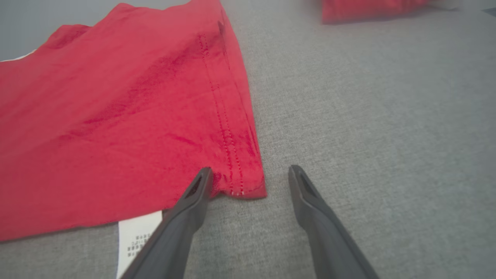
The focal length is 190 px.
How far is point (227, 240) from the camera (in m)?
0.09
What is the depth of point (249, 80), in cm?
14.1
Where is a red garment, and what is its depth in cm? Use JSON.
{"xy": [341, 11], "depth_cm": 16.0}
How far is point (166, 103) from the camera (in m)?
0.14
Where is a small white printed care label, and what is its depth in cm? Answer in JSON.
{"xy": [136, 228], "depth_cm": 9.8}
